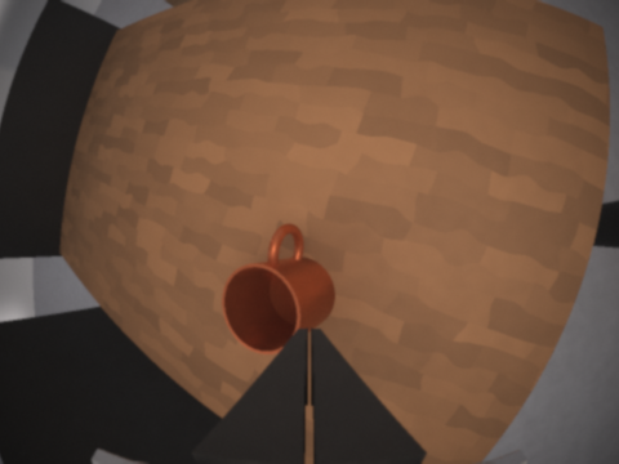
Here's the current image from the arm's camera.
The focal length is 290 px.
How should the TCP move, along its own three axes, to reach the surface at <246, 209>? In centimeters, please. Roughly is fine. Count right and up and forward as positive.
[-8, +2, +24]
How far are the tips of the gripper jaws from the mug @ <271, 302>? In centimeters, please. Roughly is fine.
21
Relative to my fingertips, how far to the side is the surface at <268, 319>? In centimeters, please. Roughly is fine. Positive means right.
-5
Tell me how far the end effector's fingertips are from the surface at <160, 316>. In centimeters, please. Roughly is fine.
41
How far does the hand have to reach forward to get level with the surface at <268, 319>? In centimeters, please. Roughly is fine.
16
